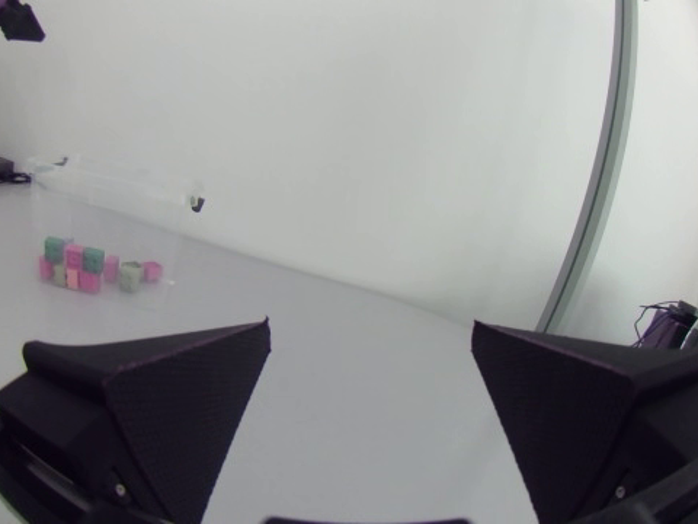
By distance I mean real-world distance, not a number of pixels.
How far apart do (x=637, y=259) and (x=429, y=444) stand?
1117 millimetres

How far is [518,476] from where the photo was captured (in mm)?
291

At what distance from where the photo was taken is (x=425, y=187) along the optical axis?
0.769 meters

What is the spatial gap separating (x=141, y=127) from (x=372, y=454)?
87.8 centimetres

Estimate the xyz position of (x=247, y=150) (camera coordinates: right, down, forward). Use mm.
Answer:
(-243, -259, 728)

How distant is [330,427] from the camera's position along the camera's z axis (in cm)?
32.9

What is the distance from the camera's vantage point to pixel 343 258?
809mm

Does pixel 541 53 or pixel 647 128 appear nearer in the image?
pixel 541 53

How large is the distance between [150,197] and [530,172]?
2.804 ft

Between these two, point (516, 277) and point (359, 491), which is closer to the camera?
point (359, 491)

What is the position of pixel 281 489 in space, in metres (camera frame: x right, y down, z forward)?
(-0.061, 0.194, 0.230)

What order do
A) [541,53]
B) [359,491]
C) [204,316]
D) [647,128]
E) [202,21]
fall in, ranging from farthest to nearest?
[647,128] > [541,53] > [202,21] > [204,316] > [359,491]

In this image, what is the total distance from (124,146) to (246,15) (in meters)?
0.465

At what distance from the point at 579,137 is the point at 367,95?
0.629 m

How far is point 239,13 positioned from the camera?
0.625 meters

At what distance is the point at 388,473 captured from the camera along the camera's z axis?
0.915 feet

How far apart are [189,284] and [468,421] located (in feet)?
1.634

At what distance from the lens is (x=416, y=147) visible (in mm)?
743

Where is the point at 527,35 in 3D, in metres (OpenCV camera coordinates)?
(0.481, -0.624, 0.657)

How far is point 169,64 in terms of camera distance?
0.651m

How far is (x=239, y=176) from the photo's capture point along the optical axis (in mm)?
744

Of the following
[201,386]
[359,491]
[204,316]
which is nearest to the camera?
[201,386]
